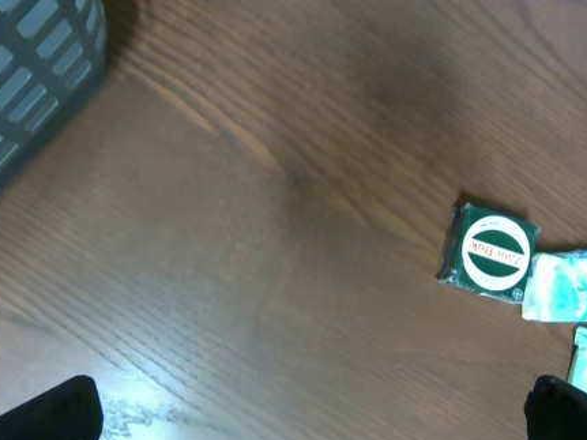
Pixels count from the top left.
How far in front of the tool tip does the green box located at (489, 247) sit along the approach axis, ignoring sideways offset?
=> It's 8.9 inches.
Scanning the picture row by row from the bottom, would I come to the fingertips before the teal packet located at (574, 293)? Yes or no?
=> Yes.
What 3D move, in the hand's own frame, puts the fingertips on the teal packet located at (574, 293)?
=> Go 7.9 inches right, 4.2 inches down and 8.4 inches forward.
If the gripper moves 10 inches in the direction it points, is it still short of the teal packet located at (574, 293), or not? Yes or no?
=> No.
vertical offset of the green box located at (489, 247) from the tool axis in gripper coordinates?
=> The up/down offset of the green box located at (489, 247) from the tool axis, in the gripper frame, is 2.9 inches down.
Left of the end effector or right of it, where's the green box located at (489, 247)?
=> Right, as far as I can tell.
